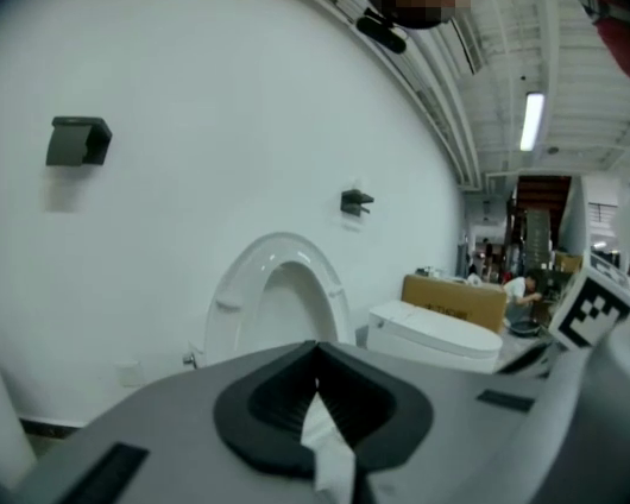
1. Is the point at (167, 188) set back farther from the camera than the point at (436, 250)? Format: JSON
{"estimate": false}
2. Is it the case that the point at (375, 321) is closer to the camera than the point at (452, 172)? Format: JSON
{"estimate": true}
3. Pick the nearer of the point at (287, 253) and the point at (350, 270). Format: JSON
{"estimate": "point at (287, 253)"}
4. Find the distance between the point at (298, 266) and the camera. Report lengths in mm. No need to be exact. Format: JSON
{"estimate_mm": 370}
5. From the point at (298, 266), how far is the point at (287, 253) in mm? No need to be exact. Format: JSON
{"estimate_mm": 45}
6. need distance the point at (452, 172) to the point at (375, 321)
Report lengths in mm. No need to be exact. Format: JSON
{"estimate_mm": 3468}
